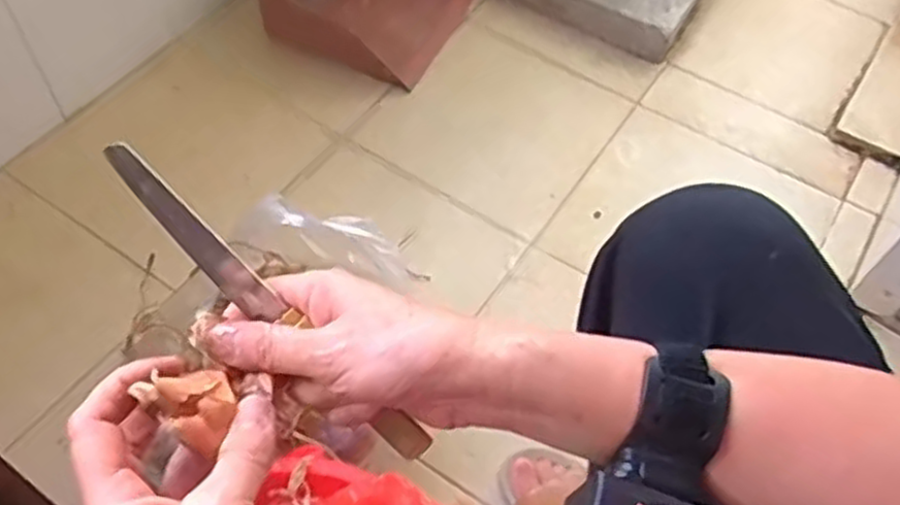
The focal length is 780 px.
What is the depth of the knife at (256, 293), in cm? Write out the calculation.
Opposite edges: (104, 151), (421, 455)
True span parallel to the image plane ≈ 19.9 cm
Apparent span = √((421 − 104)² + (455 − 151)²) = 439 px
Depth = focal length × true span ÷ apparent span = 780 × 19.9 ÷ 439 = 35.4 cm
